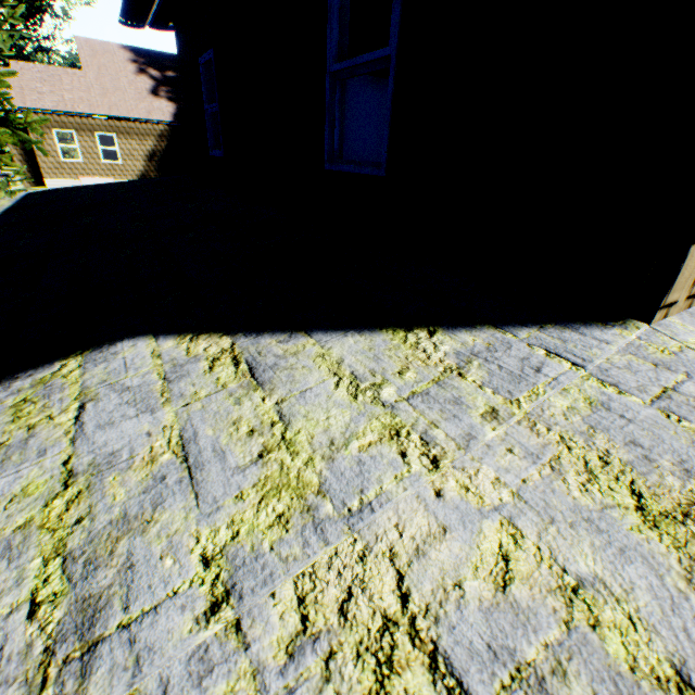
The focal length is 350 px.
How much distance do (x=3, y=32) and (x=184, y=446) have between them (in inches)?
534

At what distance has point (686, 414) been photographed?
1.18 meters

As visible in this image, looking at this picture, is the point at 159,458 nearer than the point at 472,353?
Yes

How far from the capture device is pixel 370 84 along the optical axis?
1024cm

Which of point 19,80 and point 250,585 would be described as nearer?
point 250,585

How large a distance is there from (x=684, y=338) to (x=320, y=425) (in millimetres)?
1654

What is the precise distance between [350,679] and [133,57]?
33.2 m

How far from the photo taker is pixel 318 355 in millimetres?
1692

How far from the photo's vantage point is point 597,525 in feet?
3.02

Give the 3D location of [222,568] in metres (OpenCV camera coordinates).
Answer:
(-0.34, 0.59, 0.93)

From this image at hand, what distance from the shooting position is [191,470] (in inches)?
47.6

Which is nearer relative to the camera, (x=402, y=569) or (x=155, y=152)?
(x=402, y=569)

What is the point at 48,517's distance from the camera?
1119 millimetres

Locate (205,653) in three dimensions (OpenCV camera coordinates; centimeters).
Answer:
(-32, 69, 79)

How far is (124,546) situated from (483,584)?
3.26 feet

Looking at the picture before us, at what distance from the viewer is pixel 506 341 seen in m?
1.62

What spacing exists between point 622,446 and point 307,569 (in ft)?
3.39

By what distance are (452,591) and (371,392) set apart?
2.41ft

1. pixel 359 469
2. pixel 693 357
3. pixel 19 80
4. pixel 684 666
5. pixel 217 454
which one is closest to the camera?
pixel 684 666

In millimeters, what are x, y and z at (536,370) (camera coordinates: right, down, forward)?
(780, 96, 1430)

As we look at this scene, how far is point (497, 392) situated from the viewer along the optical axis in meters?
1.35

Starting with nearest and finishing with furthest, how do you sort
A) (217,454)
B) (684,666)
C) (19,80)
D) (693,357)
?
(684,666) → (217,454) → (693,357) → (19,80)

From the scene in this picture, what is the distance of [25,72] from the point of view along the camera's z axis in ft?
64.0
